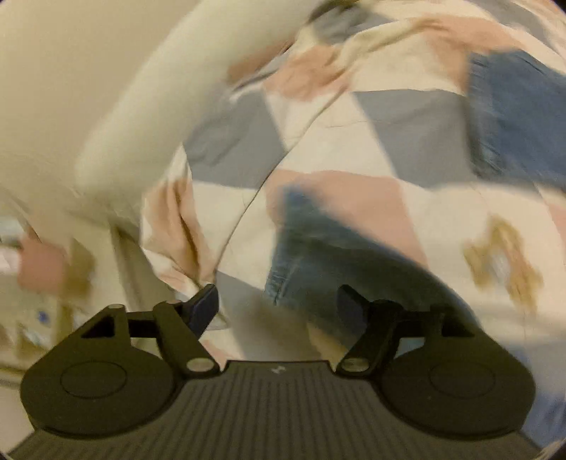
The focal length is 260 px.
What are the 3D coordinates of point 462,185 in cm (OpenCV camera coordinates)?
(14.6, -3.1, 17.0)

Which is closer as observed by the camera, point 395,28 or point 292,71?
point 395,28

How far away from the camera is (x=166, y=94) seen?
419 millimetres

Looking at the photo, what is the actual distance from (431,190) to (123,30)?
693 mm

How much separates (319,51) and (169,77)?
0.295 m

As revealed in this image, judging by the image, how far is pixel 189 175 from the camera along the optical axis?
307 mm

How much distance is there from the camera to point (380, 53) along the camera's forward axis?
24.8 centimetres

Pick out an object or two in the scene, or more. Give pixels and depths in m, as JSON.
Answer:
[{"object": "jeans", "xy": [318, 255], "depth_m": 0.223}, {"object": "quilt", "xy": [407, 142], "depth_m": 0.210}]

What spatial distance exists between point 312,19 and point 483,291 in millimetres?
414

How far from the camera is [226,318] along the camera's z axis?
0.283 meters

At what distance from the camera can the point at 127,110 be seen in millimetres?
422

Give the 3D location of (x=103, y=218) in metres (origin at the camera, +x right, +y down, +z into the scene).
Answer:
(-0.382, -0.012, 0.480)

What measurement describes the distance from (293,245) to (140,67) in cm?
56.5

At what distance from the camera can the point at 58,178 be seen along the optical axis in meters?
0.474

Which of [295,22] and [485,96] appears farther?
[295,22]

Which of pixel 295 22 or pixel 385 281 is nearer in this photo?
pixel 385 281

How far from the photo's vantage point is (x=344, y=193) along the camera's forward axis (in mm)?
221

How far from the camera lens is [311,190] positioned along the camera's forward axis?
23.5 centimetres
